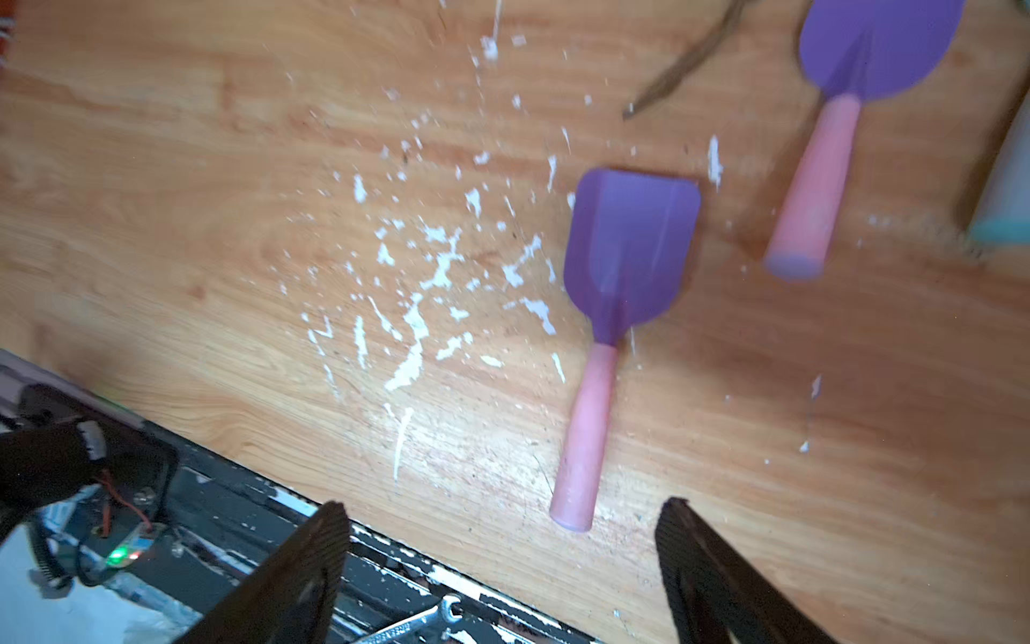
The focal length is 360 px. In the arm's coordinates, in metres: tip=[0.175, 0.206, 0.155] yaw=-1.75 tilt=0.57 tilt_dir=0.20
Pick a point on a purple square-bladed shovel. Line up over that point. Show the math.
Purple square-bladed shovel: pixel (630, 251)
Going straight down, the gripper lands at: (558, 410)
Error right in the picture ≈ 0.047 m
Error up in the picture ≈ 0.098 m
Picture right, in the arm's axes = (cos(yaw), sin(yaw)) = (cos(-1.75), sin(-1.75)) = (-0.178, -0.984)
Picture up, in the arm's axes = (-sin(yaw), cos(yaw)) = (0.984, -0.178)
Move = error right × picture right + error up × picture up = 0.047 × (-0.178, -0.984) + 0.098 × (0.984, -0.178) = (0.088, -0.064) m
Goal = tip + move = (0.175, 0.206) + (0.088, -0.064) = (0.263, 0.142) m
Length of the move = √(0.088² + (-0.064)²) = 0.109 m
Lined up already (within 0.02 m)? 0.109 ≥ 0.02, so no
